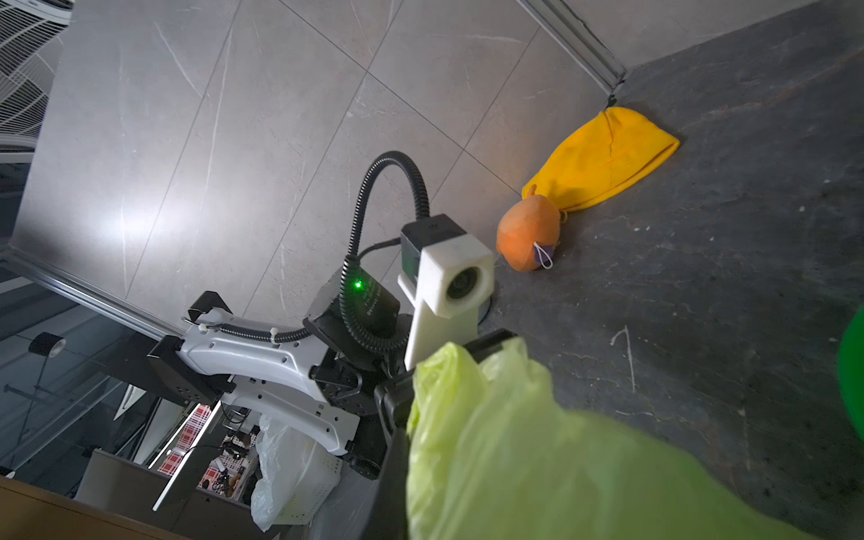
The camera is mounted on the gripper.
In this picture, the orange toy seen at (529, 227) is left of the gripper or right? Hmm, right.
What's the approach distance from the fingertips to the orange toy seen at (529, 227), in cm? The orange toy seen at (529, 227) is 38 centimetres ahead.
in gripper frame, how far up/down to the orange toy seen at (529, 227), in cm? The up/down offset of the orange toy seen at (529, 227) from the tool axis, in the gripper frame, is 6 centimetres down.
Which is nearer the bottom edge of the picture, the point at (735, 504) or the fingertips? The point at (735, 504) is nearer the bottom of the picture than the fingertips.
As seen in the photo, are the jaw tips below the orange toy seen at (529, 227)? Yes.
